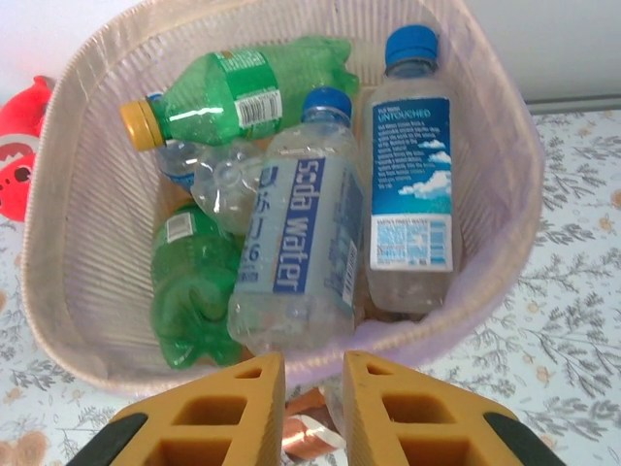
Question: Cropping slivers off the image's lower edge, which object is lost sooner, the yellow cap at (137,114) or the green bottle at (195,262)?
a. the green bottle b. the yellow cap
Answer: a

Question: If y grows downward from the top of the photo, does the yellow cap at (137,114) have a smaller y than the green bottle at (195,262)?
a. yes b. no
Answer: a

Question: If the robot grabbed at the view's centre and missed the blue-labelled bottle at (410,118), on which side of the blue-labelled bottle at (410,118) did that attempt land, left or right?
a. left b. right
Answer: a

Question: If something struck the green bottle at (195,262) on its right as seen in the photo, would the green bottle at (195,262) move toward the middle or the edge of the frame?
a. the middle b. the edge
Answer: b

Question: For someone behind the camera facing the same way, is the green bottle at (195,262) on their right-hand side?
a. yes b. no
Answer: b

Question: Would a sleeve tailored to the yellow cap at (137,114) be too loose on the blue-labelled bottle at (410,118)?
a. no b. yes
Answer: a

